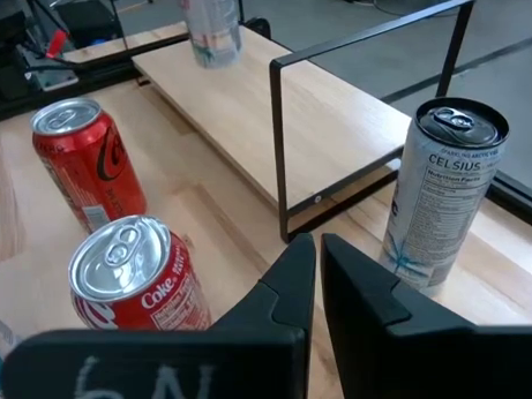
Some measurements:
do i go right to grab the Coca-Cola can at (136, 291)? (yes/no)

no

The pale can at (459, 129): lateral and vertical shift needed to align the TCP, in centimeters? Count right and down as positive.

[+8.9, -1.2]

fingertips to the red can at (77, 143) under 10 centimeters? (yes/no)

no

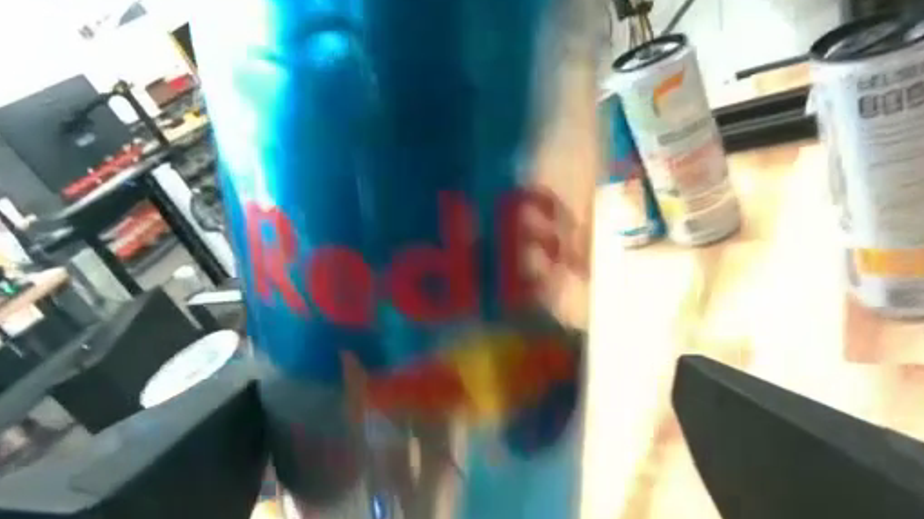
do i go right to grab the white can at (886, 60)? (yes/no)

yes

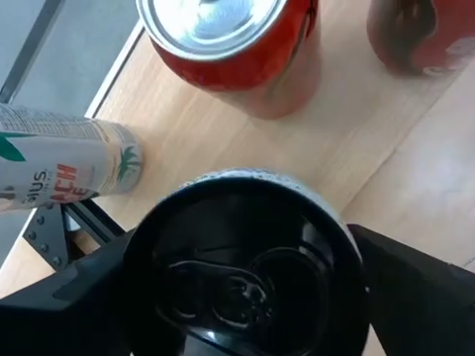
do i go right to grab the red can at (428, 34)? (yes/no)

yes

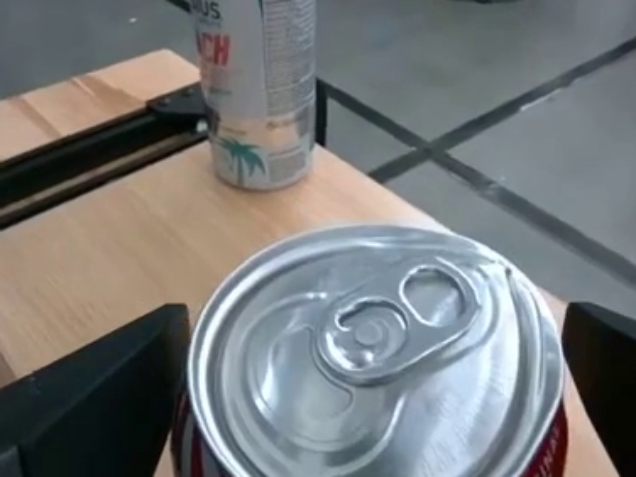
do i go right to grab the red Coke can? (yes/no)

no

